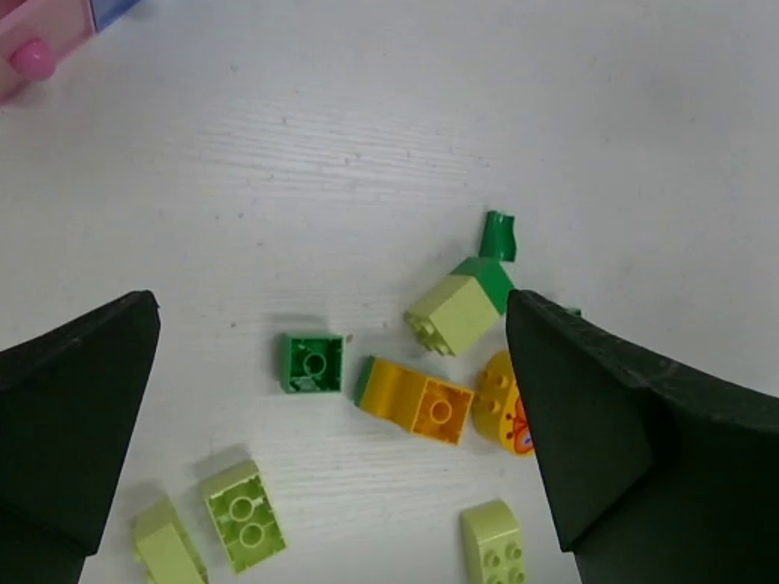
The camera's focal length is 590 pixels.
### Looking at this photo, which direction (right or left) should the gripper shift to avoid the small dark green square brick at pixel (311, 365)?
right

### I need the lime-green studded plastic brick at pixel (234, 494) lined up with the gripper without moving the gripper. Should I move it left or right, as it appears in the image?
right

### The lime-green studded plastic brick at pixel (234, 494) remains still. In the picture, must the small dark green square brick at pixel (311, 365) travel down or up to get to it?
down

